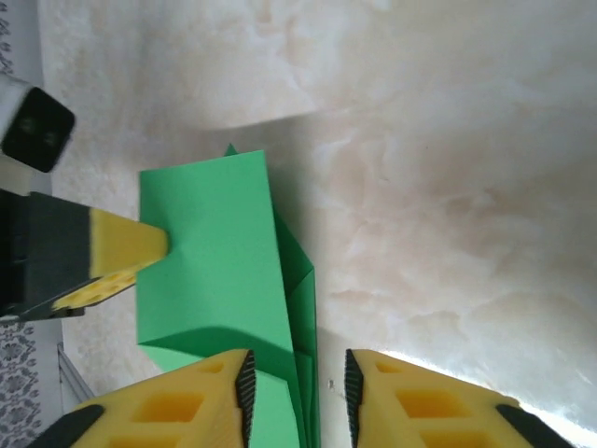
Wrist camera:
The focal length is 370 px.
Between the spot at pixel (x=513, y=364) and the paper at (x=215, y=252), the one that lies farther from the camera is the paper at (x=215, y=252).
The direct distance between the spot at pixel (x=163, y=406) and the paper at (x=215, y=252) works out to 0.12 meters.
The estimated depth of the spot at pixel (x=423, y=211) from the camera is 0.13 meters.
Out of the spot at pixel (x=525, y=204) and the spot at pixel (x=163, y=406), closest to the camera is the spot at pixel (x=163, y=406).
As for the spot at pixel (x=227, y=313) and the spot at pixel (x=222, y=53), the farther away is the spot at pixel (x=222, y=53).
